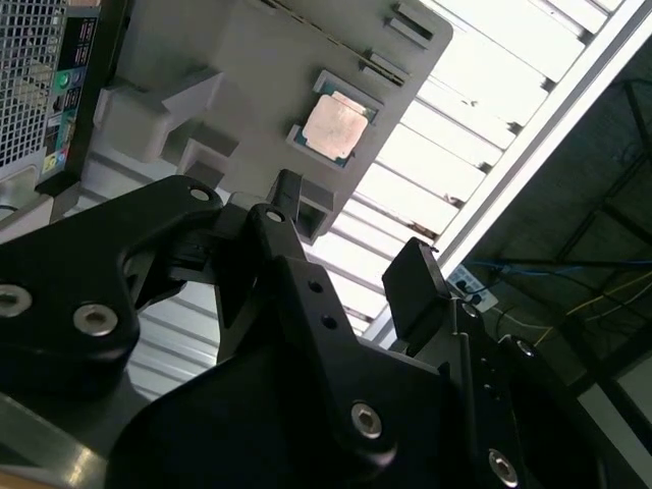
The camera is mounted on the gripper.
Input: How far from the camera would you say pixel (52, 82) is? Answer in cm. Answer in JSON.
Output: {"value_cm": 27.4}
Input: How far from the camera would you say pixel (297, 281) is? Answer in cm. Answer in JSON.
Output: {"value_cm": 8.4}
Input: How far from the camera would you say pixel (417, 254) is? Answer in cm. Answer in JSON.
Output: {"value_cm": 14.4}
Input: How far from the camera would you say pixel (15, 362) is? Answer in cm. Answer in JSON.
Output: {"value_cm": 5.3}
